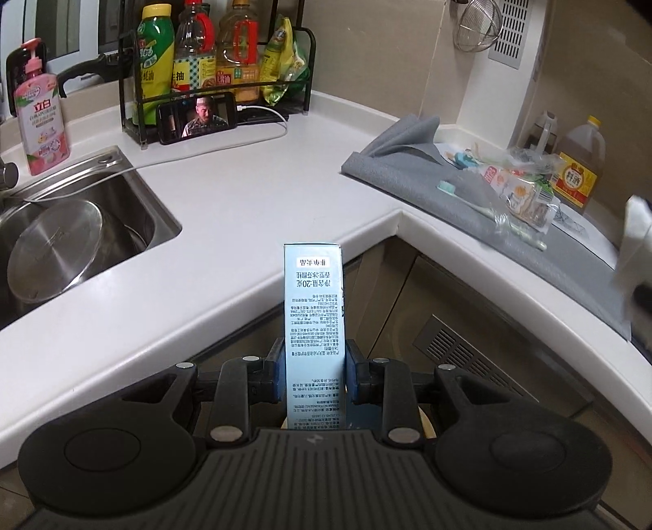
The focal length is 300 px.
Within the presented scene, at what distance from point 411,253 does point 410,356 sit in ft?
0.688

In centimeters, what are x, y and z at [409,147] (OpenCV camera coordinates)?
(16.5, -22.9, 50.4)

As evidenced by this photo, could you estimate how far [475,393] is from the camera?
80 millimetres

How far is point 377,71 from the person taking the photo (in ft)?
1.756

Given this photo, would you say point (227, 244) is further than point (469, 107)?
No

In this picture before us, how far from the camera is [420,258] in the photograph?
0.426 meters

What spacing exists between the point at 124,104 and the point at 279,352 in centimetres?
70.3

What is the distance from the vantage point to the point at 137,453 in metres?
0.047

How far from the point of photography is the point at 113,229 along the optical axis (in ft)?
1.121

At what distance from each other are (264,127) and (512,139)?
1.980 feet

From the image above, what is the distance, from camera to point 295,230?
0.328 m

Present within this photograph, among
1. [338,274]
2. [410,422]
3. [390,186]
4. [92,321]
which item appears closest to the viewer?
[410,422]

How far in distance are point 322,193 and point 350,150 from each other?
0.193 metres

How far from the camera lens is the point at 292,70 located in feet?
1.897

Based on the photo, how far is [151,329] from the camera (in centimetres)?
21.3

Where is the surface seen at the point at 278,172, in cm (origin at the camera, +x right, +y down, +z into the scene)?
(-5.9, -14.9, 42.7)

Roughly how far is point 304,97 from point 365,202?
0.447m

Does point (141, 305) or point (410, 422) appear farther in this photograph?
point (141, 305)

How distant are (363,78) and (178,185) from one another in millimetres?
464

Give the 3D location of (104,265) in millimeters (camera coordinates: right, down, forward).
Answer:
(-255, -10, 299)

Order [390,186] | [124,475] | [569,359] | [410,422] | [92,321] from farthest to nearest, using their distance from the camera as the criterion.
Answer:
[390,186] → [569,359] → [92,321] → [410,422] → [124,475]

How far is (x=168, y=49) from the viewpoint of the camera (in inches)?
15.07

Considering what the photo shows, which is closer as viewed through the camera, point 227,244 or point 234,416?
point 234,416
